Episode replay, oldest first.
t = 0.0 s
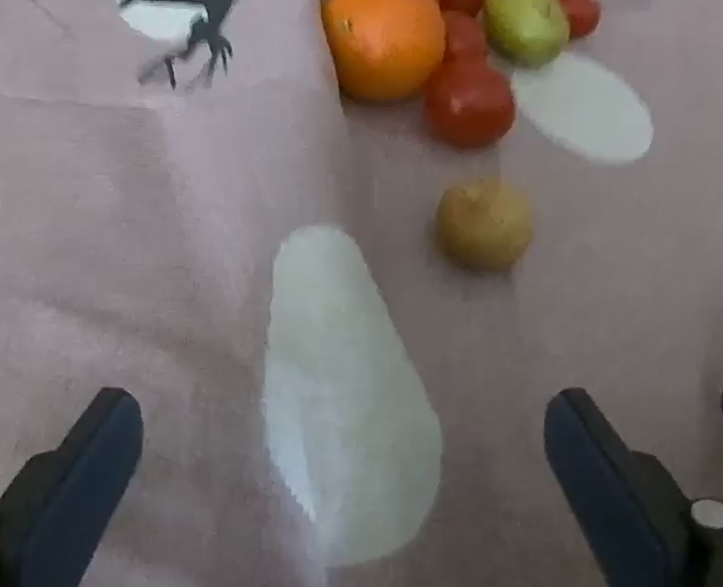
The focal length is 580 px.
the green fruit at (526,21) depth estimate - 21.0 centimetres
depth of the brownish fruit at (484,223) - 15.5 centimetres
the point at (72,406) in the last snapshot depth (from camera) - 12.6 centimetres
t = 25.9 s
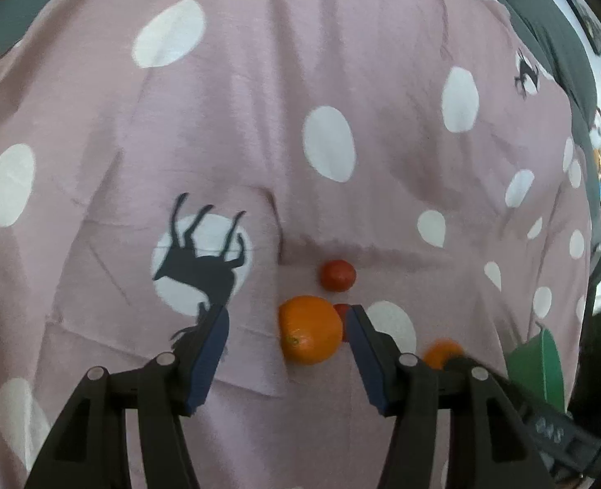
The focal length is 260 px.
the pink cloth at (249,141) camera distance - 16.9 centimetres
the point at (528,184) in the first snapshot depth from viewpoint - 19.0 centimetres
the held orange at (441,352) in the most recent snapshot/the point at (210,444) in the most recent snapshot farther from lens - the held orange at (441,352) in the most recent snapshot
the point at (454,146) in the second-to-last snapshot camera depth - 19.2 centimetres
